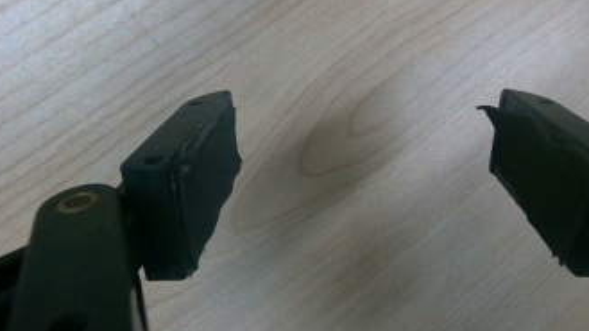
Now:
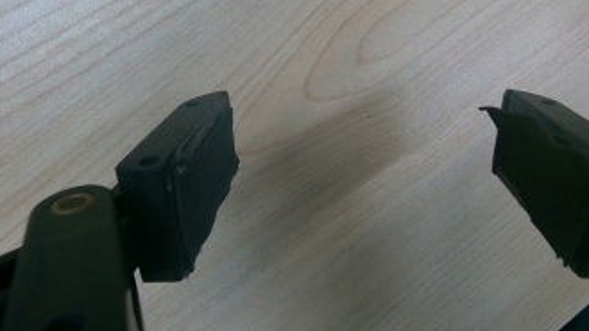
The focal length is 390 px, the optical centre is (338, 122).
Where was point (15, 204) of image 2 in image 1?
hidden
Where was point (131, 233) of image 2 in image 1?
on the gripper
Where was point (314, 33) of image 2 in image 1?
[305, 111]
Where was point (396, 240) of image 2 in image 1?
[394, 303]
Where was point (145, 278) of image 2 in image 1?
on the gripper
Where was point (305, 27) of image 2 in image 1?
[296, 107]
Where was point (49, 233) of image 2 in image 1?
on the gripper
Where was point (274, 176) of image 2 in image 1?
[274, 248]
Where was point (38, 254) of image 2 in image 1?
on the gripper
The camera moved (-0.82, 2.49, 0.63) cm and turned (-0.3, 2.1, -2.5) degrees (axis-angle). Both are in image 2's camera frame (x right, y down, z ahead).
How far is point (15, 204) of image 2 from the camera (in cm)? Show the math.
Match in image 1: hidden, so can't triangulate
Depth ≈ 11.9 cm
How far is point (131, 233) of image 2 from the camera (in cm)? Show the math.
Match in image 1: it moves with the camera, so can't triangulate
Depth ≈ 7.2 cm
